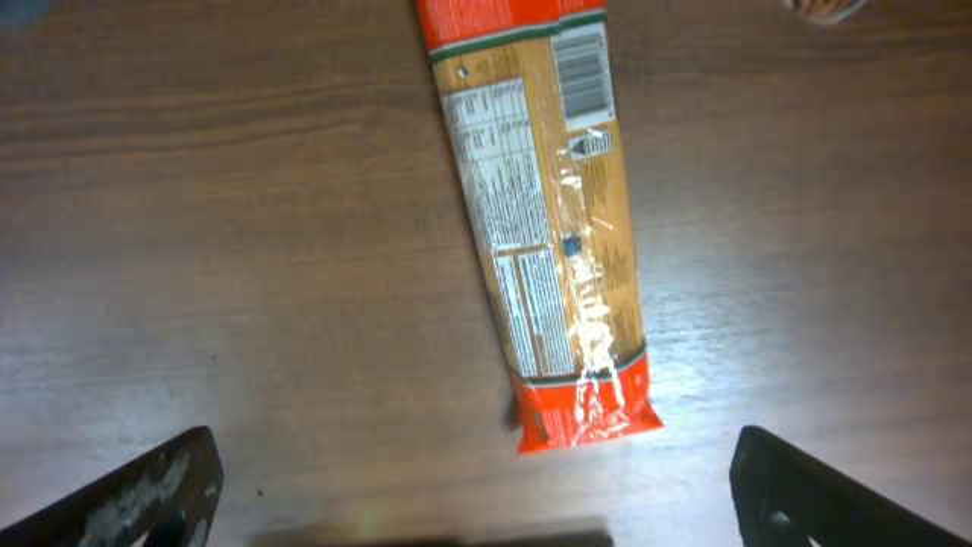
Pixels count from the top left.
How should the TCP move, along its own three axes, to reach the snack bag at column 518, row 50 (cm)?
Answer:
right 1.6 centimeters, up 7.0 centimeters and forward 17.7 centimeters
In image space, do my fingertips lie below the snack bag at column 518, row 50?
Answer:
yes
